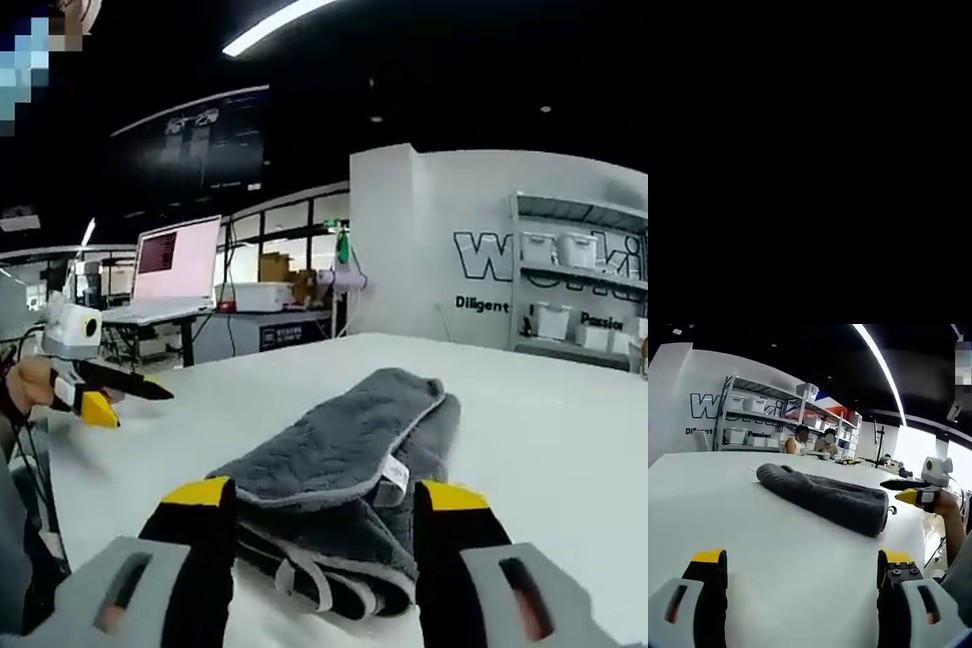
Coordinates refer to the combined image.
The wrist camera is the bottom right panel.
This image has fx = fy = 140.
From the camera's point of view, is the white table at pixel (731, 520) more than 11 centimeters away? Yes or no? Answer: yes
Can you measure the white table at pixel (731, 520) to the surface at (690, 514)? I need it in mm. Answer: 79 millimeters
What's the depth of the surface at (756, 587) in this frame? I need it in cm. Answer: 10.5 centimeters
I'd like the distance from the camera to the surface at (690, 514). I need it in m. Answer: 0.174 meters
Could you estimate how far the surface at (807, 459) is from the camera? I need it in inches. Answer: 46.7 inches
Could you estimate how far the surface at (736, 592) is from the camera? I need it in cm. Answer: 9.1 centimeters
